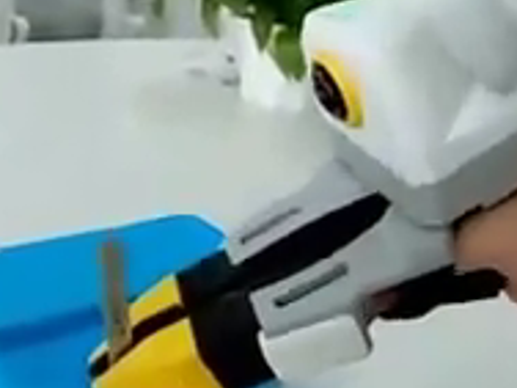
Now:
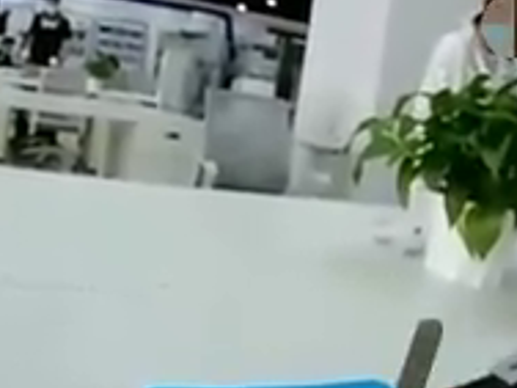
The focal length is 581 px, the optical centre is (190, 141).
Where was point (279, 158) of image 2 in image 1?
[91, 5]
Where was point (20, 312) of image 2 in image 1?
out of view
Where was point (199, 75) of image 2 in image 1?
out of view
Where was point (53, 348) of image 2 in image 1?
out of view
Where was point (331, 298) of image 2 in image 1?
[144, 134]
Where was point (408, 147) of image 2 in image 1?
out of view
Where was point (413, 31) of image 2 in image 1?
out of view
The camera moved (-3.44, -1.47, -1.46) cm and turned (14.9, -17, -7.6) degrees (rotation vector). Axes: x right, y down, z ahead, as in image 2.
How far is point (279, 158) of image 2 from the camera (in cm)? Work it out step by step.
Match in image 1: (91, 5)
Lens distortion: small
Corrected for the turn = (91, 5) rotated by (-14.9, 17, 7.6) degrees = (274, 159)
Disparity in x = 274 − 279 = -5 px, too small to triangulate
Estimated depth ≈ 286.4 cm
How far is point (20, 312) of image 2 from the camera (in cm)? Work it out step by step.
Match in image 1: out of view, so can't triangulate
Estimated depth ≈ 50.1 cm
